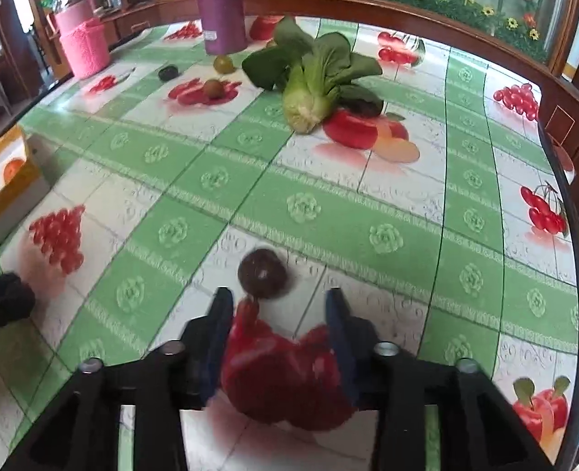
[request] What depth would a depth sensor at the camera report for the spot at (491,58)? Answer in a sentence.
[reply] That's 662 mm.
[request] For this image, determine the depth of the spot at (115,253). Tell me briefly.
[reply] Estimated at 163 mm.
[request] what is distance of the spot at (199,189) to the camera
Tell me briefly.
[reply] Around 193 mm.
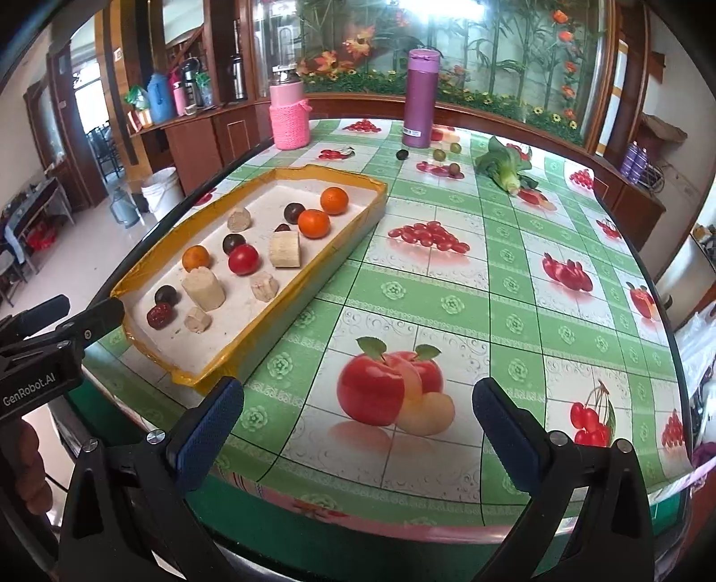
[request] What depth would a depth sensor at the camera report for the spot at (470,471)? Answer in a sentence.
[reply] That's 153 mm.
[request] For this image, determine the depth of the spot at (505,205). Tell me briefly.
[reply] Estimated at 373 mm.
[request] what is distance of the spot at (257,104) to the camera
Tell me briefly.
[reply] Around 1130 mm.
